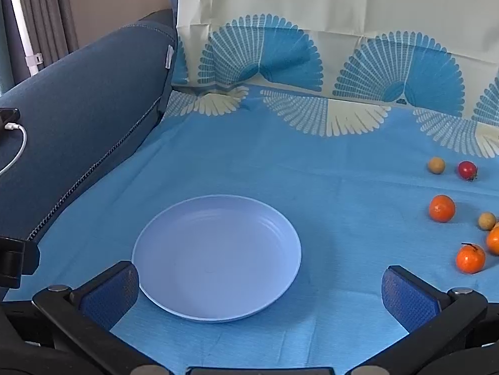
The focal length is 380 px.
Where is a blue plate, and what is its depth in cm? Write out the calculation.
Pixel: (213, 257)
Edge pixels: (132, 258), (300, 258)
Apparent span = 300 - 132 = 168 px
Actual span ≈ 19.5 cm
Depth = focal length × actual span / apparent span = 380 × 19.5 / 168 = 44.1 cm
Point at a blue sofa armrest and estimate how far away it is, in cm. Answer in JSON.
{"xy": [88, 110], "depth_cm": 53.4}
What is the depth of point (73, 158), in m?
0.499
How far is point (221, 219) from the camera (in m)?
0.487
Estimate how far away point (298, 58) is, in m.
0.716
